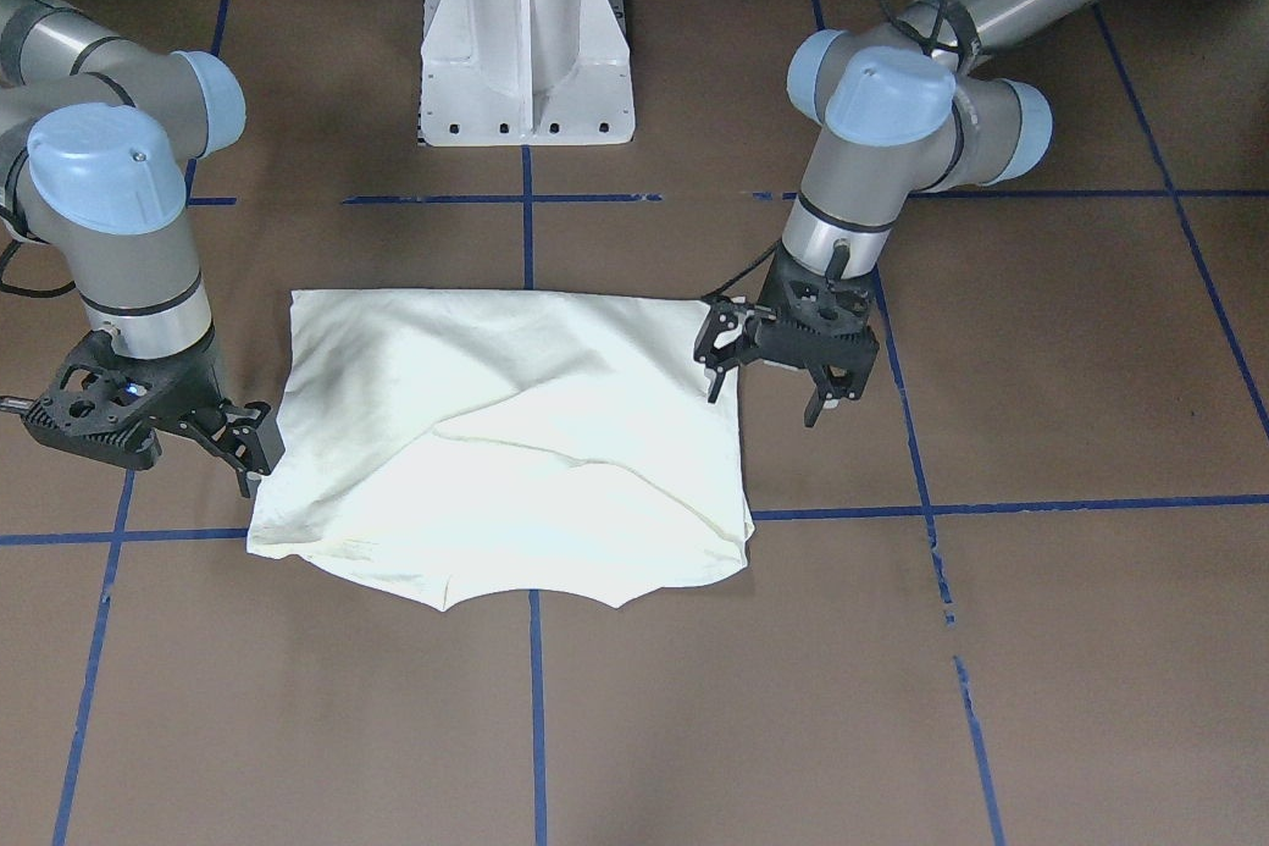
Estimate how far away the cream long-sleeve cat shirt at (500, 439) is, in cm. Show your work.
Opposite edges: (500, 288), (500, 590)
Real size ≈ 32.4 cm
Size in the image = 590 − 288 = 302 px
Focal length ≈ 840 px
Depth = focal length × real size ÷ size in the image = 840 × 32.4 ÷ 302 = 90.1 cm
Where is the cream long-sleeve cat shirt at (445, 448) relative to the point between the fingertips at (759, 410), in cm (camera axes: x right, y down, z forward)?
-29.9, 3.7, 5.2
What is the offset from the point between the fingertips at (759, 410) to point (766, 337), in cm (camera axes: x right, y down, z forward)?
-0.7, -6.2, -6.7
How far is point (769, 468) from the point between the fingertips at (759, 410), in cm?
11.5
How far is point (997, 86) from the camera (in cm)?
62.0
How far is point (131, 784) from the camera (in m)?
0.724
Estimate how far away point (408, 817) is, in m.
0.722
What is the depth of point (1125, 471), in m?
0.884
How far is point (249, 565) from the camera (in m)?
0.804
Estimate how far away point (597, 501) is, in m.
0.836
